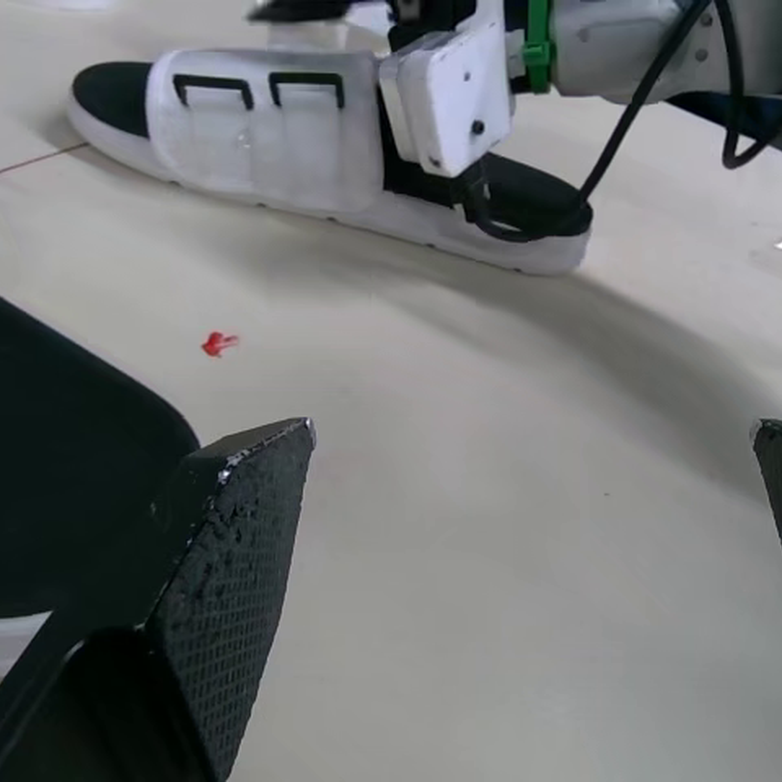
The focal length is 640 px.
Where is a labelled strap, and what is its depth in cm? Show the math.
Location: (274, 129)
Opposite edges: (150, 131), (378, 131)
Size in pixels = 378 − 150 = 228 px
Real size ≈ 9.8 cm
Distance = focal length × real size ÷ size in pixels = 640 × 9.8 ÷ 228 = 27.5 cm
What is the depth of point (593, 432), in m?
0.267
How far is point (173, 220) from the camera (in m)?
0.281
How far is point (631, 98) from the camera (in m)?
0.285
